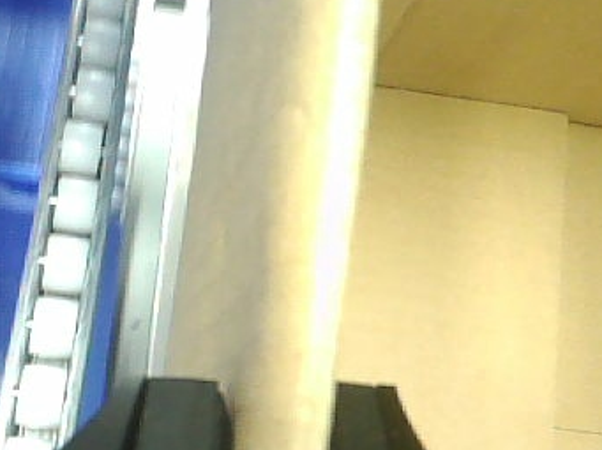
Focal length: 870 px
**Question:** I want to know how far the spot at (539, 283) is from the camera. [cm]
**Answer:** 35.4 cm.

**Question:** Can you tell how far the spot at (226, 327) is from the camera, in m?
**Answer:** 0.118 m.

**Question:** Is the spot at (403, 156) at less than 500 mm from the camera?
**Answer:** Yes.

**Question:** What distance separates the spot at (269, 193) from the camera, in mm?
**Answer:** 105 mm.

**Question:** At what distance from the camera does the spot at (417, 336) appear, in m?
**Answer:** 0.334 m.

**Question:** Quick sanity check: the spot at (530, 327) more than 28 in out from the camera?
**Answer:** No.

